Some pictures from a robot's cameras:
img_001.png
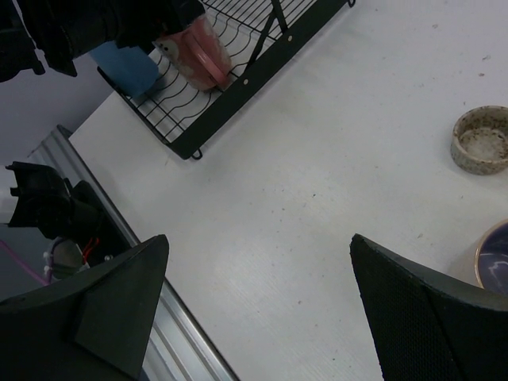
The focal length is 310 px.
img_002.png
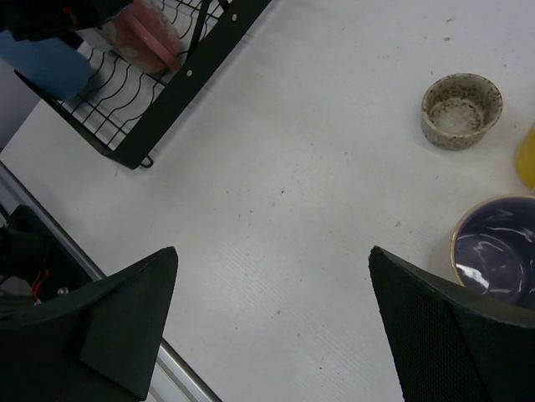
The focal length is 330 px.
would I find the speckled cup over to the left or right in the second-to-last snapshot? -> right
